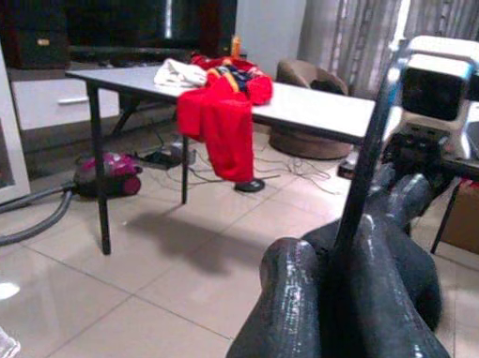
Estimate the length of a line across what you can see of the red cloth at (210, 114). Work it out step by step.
Actual size ~ 21.4 cm
Endpoints: (177, 107), (251, 123)
Apparent size = sqrt((251 - 177)**2 + (123 - 107)**2) = 76 px
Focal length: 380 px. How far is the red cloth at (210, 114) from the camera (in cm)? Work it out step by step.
Distance = focal length * actual size / apparent size = 380 * 21.4 / 76 = 107.0 cm
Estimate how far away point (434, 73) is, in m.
0.217
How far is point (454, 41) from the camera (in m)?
0.224
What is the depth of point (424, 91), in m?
0.228
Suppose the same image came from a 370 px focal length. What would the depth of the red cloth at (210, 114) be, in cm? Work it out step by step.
Distance = focal length * actual size / apparent size = 370 * 21.4 / 76 = 104.2 cm
